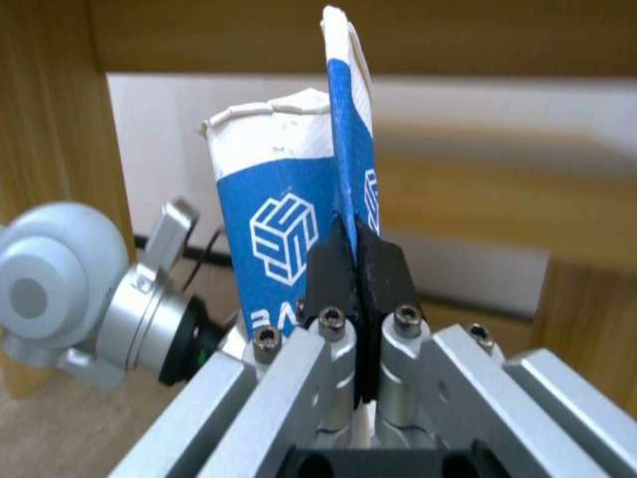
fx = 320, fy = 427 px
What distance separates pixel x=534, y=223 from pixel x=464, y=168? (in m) About 0.111 m.
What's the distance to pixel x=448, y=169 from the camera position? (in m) About 0.454 m.
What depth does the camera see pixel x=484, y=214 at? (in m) About 0.454 m.
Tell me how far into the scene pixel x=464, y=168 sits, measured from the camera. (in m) About 0.449 m.
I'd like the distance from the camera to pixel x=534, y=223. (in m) About 0.441 m.
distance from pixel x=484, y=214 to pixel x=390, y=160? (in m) About 0.145 m.
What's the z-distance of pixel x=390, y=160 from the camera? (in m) About 0.475 m.
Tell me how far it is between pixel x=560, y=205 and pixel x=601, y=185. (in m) About 0.048 m.
